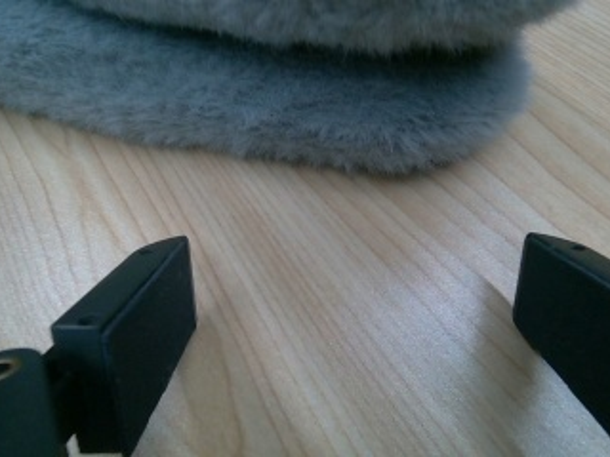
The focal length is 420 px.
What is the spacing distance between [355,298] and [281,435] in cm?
3.6

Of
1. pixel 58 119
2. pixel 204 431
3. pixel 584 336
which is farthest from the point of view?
pixel 58 119

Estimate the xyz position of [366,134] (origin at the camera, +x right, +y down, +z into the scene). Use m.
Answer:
(0.017, -0.025, 0.111)

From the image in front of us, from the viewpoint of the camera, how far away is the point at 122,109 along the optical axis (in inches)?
4.73

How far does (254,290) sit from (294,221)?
22 millimetres

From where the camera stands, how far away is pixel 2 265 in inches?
4.39

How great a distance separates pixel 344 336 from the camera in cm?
10.1

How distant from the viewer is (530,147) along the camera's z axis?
0.415 feet

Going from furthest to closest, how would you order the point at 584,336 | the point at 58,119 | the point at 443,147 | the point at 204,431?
the point at 58,119, the point at 443,147, the point at 204,431, the point at 584,336

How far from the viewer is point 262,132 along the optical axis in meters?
0.116

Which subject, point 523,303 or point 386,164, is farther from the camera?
point 386,164

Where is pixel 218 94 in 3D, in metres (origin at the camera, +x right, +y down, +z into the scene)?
(-0.024, -0.037, 0.114)

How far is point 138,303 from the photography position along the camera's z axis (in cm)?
6.6

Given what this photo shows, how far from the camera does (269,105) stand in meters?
0.112

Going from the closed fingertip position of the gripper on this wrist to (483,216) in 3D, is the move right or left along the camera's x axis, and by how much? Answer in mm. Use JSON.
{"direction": "right", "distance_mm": 38}

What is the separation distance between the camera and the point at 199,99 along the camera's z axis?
0.114 meters

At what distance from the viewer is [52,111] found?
128 millimetres

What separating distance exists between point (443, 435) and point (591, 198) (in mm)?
80

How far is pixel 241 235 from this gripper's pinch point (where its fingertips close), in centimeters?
3.0

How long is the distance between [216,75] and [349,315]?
7.3 cm

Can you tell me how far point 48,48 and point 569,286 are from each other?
137mm

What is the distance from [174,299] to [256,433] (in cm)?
3.6

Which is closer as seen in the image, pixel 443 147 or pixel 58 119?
pixel 443 147

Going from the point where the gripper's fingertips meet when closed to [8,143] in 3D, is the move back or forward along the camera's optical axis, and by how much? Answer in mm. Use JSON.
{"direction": "forward", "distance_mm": 20}

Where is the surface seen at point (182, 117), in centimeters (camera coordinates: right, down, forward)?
(-3.5, -3.2, 11.8)

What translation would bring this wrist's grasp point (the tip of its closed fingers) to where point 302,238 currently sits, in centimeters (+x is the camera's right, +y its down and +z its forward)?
(-1.3, -0.4, 0.2)
